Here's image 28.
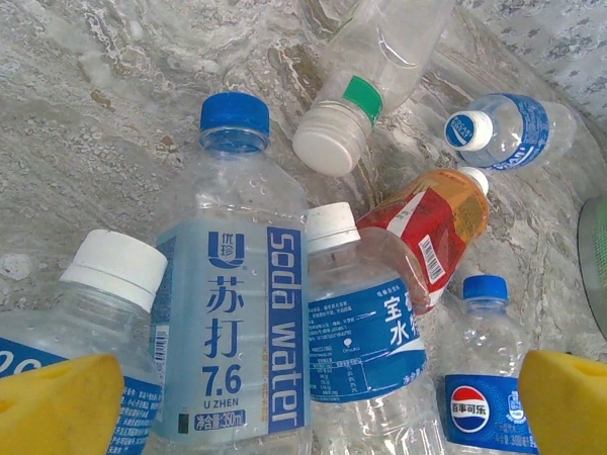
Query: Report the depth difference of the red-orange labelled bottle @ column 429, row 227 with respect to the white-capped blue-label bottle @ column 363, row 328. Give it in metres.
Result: 0.042 meters
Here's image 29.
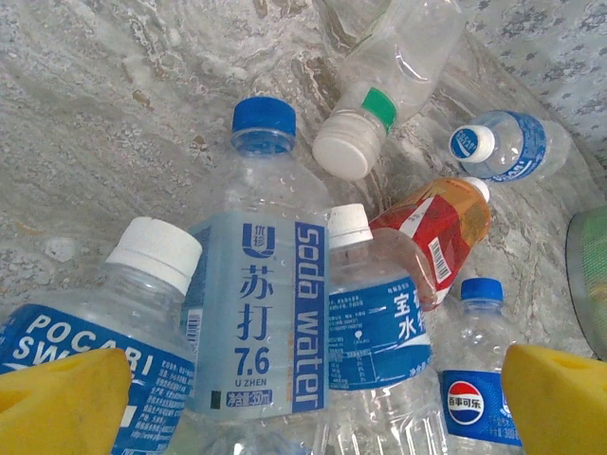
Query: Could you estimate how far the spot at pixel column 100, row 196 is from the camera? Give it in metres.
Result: 0.166 meters
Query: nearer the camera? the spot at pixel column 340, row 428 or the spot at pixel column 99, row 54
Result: the spot at pixel column 99, row 54
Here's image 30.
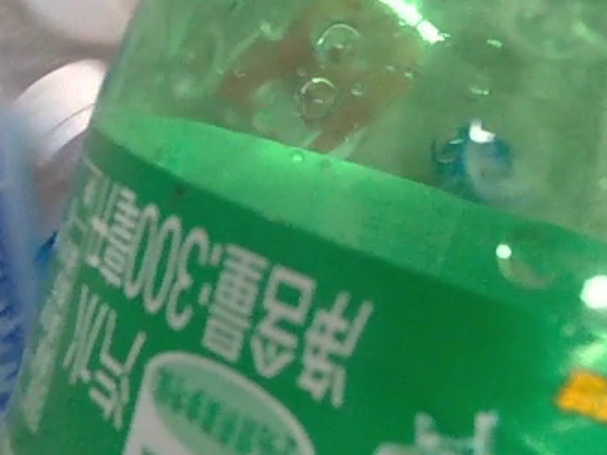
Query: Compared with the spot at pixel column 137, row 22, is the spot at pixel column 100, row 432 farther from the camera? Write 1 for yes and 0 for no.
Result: 0
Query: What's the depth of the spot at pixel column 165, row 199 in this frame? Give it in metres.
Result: 0.056 meters
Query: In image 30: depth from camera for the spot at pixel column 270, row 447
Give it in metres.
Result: 0.050 meters
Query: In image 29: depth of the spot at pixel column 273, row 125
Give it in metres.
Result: 0.179 meters
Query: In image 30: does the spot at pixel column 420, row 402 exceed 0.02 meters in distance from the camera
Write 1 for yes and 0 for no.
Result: 1
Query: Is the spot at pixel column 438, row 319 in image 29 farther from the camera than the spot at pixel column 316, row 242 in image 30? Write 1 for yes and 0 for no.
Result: 1
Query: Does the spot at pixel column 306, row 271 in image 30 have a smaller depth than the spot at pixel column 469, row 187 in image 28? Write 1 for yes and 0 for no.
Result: 1
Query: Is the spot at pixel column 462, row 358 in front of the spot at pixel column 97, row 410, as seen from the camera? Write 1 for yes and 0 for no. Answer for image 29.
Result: 0
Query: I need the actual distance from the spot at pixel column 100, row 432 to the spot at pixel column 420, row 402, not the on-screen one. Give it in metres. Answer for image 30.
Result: 0.025 meters
